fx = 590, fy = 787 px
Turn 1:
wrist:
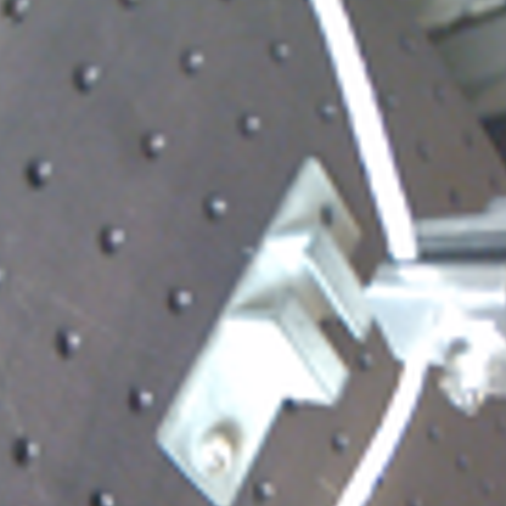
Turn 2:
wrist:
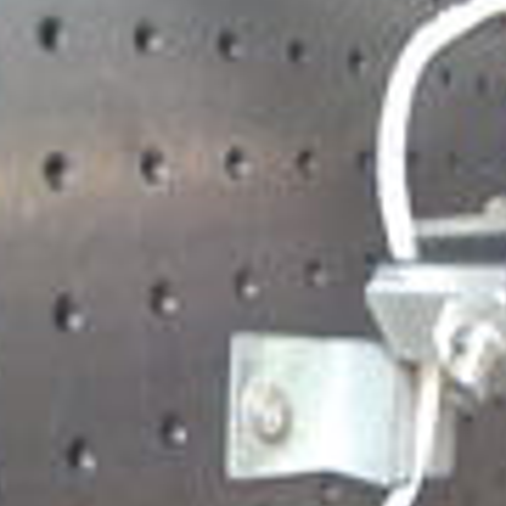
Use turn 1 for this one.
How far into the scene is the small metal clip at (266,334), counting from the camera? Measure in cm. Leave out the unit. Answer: 16.8
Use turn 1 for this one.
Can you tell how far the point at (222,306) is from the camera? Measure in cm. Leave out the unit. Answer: 18.2
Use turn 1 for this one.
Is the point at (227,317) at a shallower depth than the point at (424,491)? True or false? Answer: True
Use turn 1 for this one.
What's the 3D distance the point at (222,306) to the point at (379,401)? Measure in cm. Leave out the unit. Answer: 7.5
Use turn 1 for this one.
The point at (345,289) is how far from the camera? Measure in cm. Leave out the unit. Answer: 17.5
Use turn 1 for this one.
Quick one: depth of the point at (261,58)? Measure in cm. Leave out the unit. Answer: 19.6
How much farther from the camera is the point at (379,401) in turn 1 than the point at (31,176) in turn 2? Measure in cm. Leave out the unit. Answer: 9.3
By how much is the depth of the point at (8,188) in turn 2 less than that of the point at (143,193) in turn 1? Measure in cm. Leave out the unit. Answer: 4.5
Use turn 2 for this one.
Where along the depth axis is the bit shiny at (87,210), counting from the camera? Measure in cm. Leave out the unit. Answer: 13.4
